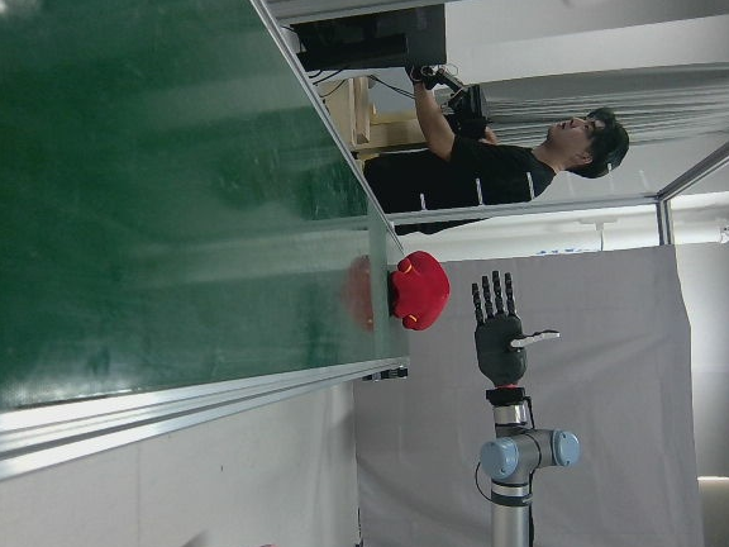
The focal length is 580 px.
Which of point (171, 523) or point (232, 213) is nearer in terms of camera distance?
point (232, 213)

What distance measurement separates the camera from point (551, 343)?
1640 mm

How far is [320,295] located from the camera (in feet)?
1.76

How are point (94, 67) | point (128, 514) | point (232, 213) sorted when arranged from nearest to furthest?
point (94, 67)
point (232, 213)
point (128, 514)

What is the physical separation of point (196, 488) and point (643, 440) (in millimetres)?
1305

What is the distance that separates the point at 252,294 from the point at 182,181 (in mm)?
100

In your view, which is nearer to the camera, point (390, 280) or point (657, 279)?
point (390, 280)

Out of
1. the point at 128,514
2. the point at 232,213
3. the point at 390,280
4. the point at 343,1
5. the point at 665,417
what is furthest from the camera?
the point at 665,417

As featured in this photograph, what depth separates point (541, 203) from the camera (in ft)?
5.45

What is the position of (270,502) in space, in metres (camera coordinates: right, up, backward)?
(-0.156, -0.379, -0.963)

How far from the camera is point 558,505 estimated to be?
1.59m

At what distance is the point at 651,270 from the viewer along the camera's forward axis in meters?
1.62

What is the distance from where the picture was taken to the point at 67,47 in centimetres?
18.7

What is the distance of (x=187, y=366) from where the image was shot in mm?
260

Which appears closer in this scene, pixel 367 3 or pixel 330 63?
pixel 367 3

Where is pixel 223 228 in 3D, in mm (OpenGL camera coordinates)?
(-75, 24, -309)

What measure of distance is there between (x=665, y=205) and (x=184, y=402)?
64.84 inches

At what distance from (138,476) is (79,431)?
1.457 ft

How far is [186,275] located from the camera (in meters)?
0.26

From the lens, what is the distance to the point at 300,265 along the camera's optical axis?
0.47m

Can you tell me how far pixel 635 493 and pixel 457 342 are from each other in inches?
24.35

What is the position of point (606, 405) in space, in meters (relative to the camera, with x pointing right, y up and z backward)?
(0.664, -0.363, -1.597)

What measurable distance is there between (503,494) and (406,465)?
1.873ft
